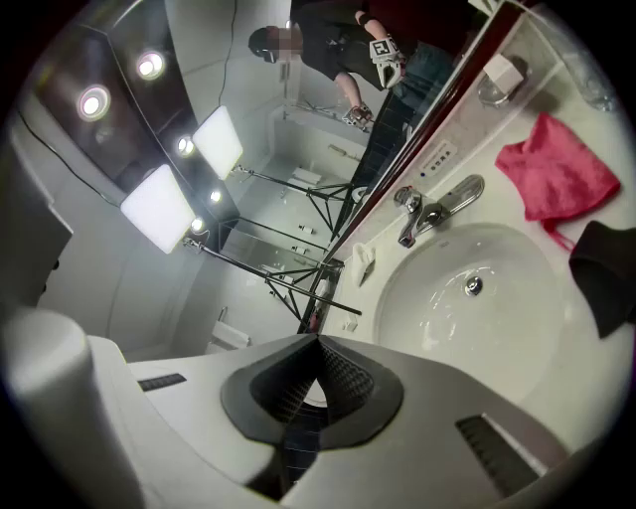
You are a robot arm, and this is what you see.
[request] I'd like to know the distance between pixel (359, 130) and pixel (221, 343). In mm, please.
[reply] Approximately 2882 millimeters.
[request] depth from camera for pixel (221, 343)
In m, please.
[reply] Approximately 1.15 meters.
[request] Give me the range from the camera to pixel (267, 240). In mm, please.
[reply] Approximately 1561 millimeters.
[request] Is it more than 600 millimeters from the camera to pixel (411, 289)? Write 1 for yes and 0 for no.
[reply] 0
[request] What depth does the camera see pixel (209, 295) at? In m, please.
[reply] Approximately 1.29 meters.
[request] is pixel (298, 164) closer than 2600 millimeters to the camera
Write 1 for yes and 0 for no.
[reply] 1
